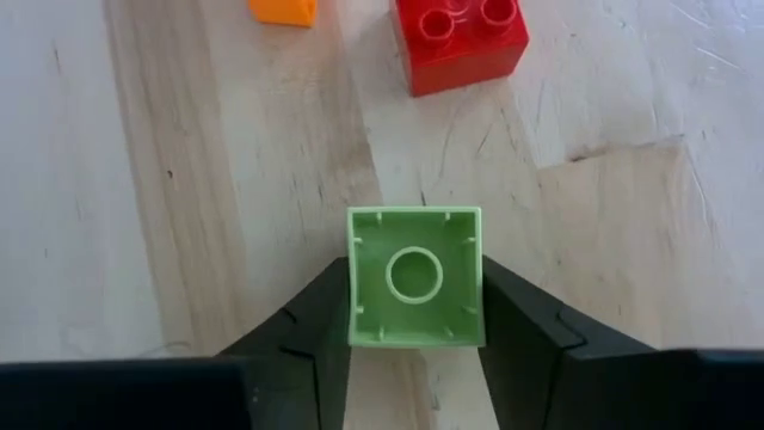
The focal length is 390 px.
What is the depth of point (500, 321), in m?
0.080
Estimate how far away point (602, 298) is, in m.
0.105
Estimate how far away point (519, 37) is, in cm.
10.2
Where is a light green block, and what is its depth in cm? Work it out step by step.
Position in the image: (416, 277)
Edges: (417, 207), (417, 346)
Apparent span = 346 - 207 = 139 px
Real span ≈ 3.2 cm
Depth = focal length * real span / apparent span = 390 * 3.2 / 139 = 9.0 cm
